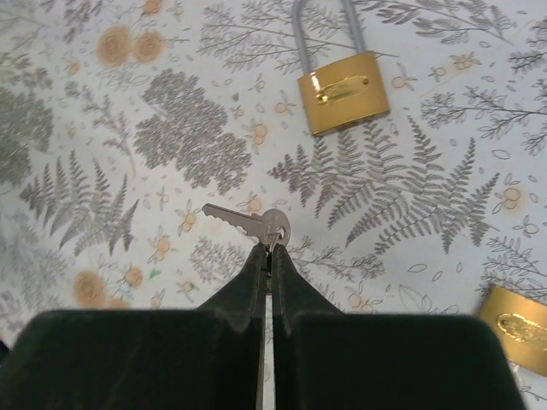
depth from camera for the point at [528, 262]
Roughly is fine.
Answer: about 0.21 metres
Estimate depth: the point at [332, 284]. Roughly is fine.
Answer: about 0.25 metres
I need the actual distance from the point at [528, 262] to the point at [12, 297], not the on-screen one. Roughly is fine.
Answer: about 0.47 metres
Checking: how far is the point at [191, 267] from my camera right now? Roughly is fine.
Answer: about 0.29 metres
